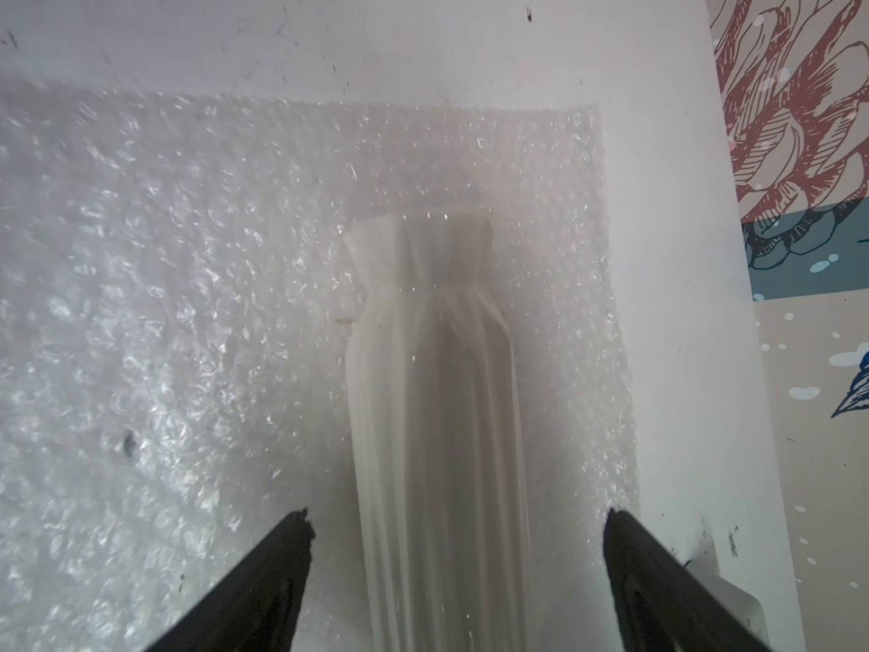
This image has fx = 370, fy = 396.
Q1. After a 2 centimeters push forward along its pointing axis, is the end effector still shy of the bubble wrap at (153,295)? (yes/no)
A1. yes

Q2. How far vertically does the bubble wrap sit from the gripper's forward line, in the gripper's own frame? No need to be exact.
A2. up 4 centimeters

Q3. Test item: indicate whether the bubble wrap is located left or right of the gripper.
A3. left

